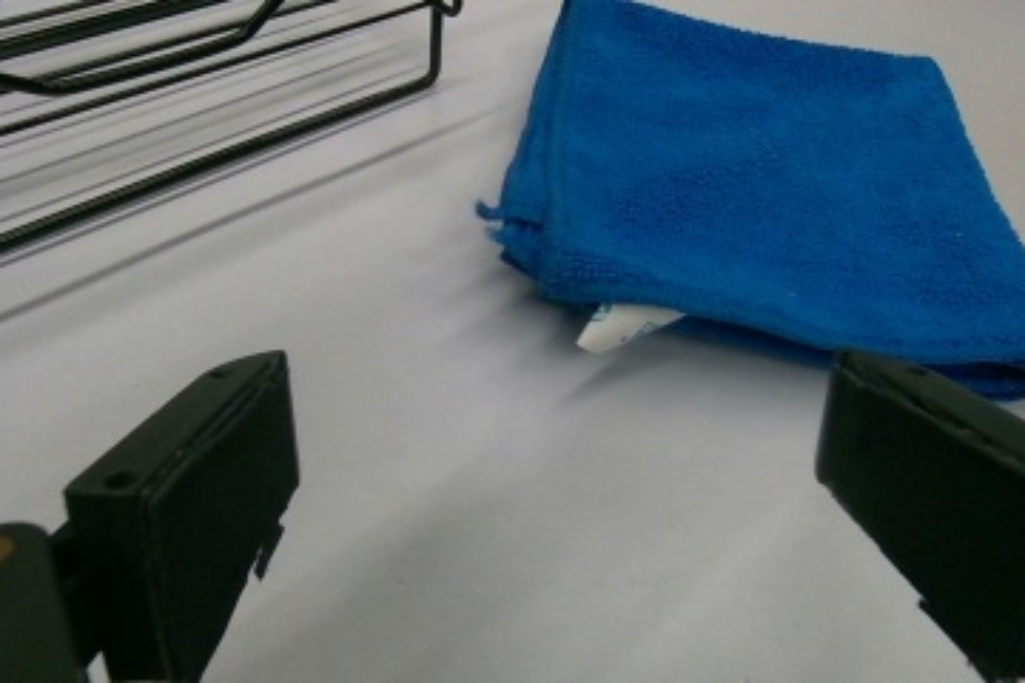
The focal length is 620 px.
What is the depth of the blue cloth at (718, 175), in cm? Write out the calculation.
Physical size ≈ 15.3 cm
Endpoints: (523, 134), (1016, 239)
Size in pixels = √((1016 − 523)² + (239 − 134)²) = 504 px
Depth = focal length × physical size ÷ size in pixels = 620 × 15.3 ÷ 504 = 18.8 cm
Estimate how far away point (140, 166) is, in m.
0.202
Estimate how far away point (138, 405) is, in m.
0.151
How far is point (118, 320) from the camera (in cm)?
16.6
